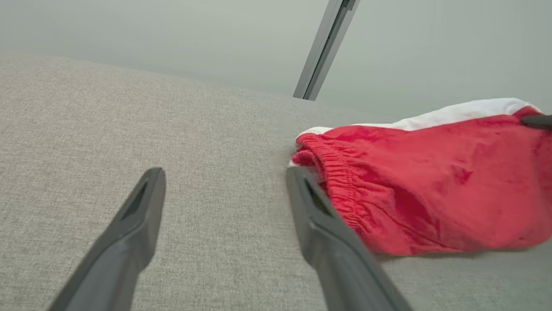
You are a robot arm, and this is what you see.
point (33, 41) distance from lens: 22.3in
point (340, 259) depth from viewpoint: 2.9in
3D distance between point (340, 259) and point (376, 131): 10.2in
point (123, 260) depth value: 2.7in
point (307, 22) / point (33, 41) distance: 23.0in
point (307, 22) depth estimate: 25.9in
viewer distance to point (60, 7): 21.3in
